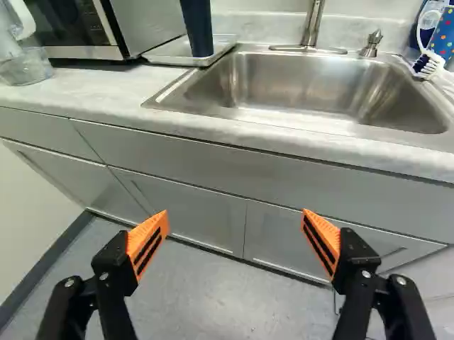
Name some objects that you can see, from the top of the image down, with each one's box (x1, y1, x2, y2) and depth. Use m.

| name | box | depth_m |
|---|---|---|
| microwave | [25, 0, 186, 60] | 0.408 |
| metal faucet | [270, 0, 347, 55] | 0.542 |
| dark blue tumbler | [180, 0, 214, 57] | 0.456 |
| stainless steel sink | [143, 45, 453, 141] | 0.528 |
| gray cabinet | [74, 120, 454, 243] | 0.296 |
| gray cabinet | [0, 140, 148, 224] | 0.702 |
| gray cabinet | [111, 167, 247, 257] | 0.628 |
| gray cabinet | [244, 201, 445, 283] | 0.582 |

